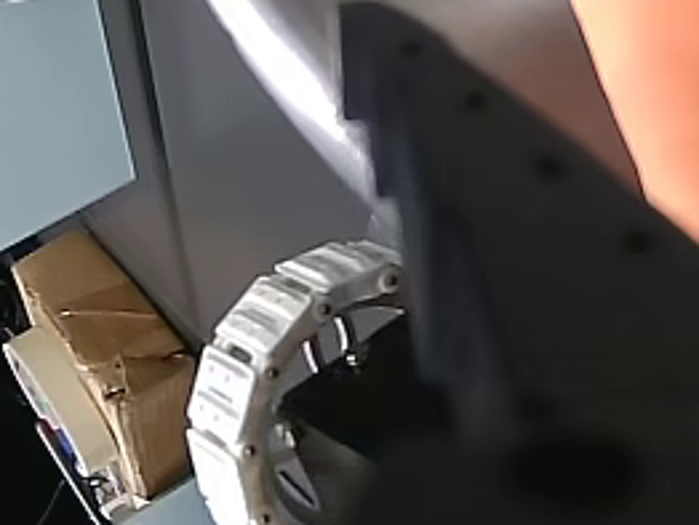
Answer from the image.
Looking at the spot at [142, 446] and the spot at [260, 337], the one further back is the spot at [142, 446].
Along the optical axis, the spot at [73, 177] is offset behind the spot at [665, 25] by 38.7 cm.
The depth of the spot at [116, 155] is 55.6 cm.
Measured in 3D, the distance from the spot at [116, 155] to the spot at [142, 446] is 23.5 cm.
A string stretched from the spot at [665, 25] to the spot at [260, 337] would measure 20.6 cm.
